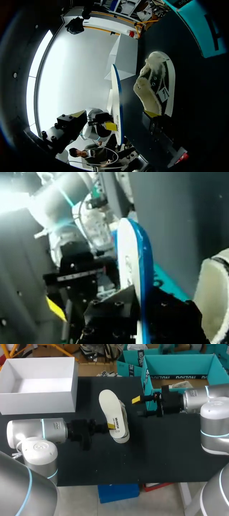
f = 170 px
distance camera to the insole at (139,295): 10.2 centimetres
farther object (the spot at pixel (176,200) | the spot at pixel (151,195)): the spot at pixel (151,195)
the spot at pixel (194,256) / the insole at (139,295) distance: 23.6 centimetres
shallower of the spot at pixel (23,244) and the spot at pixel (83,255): the spot at pixel (83,255)
